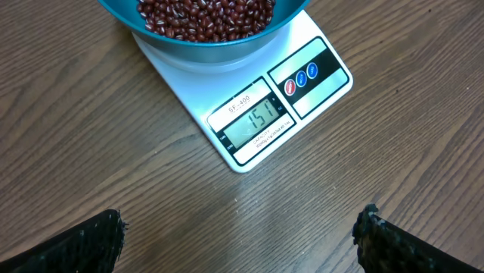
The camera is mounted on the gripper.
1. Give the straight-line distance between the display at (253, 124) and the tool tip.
Estimated at 139 mm.
